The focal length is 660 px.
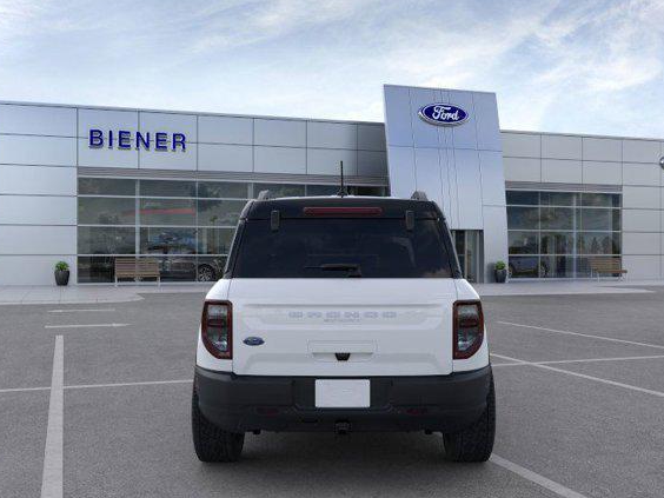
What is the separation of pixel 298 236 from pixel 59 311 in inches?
500

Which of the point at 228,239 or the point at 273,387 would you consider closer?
the point at 273,387

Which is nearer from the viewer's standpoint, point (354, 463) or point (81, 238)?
point (354, 463)

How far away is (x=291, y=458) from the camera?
459cm

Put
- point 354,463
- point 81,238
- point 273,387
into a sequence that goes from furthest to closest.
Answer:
point 81,238, point 354,463, point 273,387

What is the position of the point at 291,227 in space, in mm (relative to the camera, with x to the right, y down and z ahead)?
(-252, -132, 4135)

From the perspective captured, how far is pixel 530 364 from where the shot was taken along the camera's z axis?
8.34 m

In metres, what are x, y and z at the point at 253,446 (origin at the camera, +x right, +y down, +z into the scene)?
(-0.58, 1.46, 4.89)

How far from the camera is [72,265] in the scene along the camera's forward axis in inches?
955

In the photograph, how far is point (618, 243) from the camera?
2985 centimetres

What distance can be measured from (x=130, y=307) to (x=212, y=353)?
12.9m

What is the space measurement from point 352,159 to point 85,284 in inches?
440

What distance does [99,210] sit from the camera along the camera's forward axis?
80.9ft

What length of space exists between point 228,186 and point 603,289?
14448 mm

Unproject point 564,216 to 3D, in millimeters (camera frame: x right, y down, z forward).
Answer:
(10248, -1453, 29118)

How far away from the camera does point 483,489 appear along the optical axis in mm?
3945

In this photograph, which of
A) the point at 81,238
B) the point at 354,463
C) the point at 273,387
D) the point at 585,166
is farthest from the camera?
the point at 585,166

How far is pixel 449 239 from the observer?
4.14m

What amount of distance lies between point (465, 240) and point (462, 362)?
912 inches

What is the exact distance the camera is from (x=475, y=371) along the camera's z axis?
12.9 ft

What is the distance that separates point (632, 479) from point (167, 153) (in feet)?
75.3

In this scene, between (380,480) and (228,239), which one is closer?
(380,480)

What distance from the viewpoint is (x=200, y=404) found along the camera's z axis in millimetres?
4037
